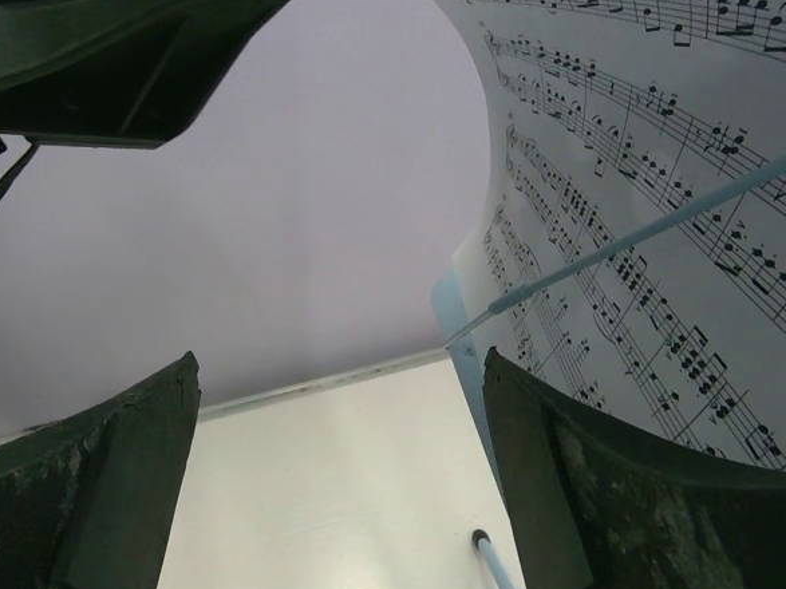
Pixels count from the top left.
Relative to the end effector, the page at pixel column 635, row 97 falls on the right.
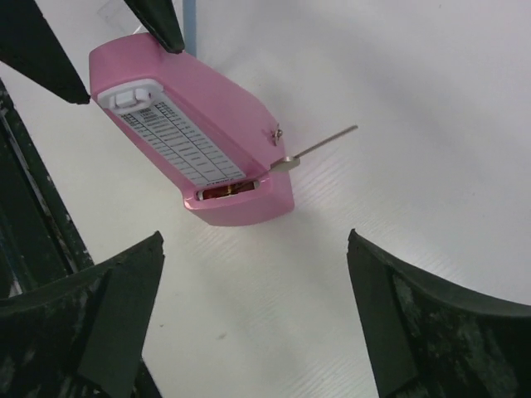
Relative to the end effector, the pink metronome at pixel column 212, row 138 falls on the left.
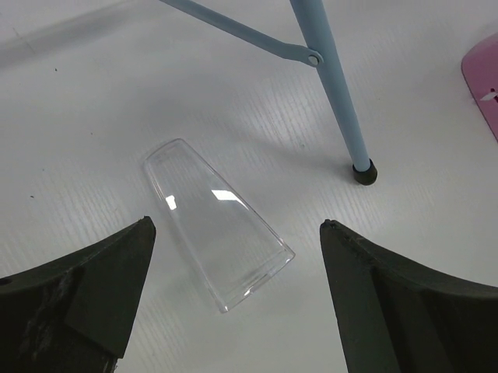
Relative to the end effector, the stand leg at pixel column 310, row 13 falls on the right.
